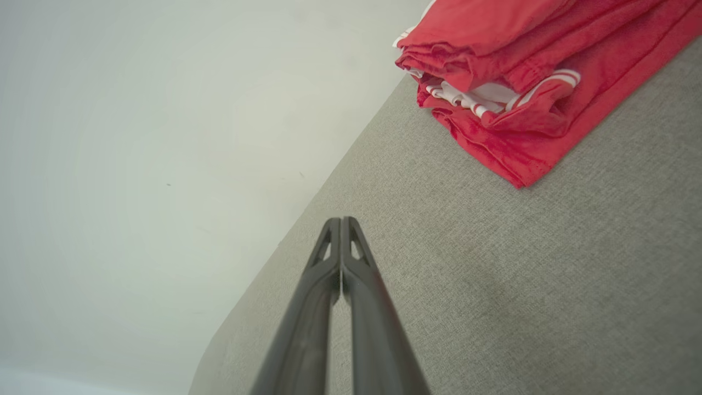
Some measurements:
Q1. what is the distance from camera to the surface at (88, 156) minus the distance to the surface at (494, 369)
A1. 406 mm

Q2. Measure the straight-line distance from the surface at (226, 230) to the surface at (243, 143).
A2. 232 mm

Q3. How far from the camera would you say the surface at (620, 308) is?
A3. 118 mm

Q4. how far away is the surface at (620, 308) from the surface at (100, 98)
A4. 788 mm

